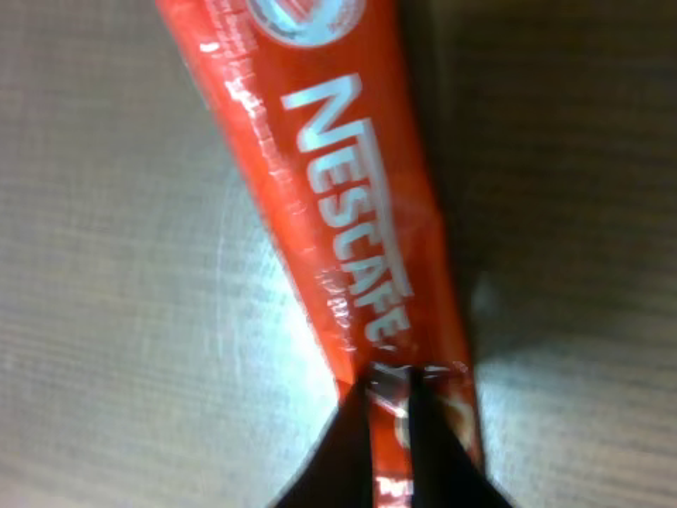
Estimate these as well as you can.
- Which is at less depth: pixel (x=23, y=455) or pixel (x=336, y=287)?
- Pixel (x=336, y=287).
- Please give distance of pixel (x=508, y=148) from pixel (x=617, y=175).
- 0.7in.
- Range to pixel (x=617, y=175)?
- 2.8in.
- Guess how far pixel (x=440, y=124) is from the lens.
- 3.0in.
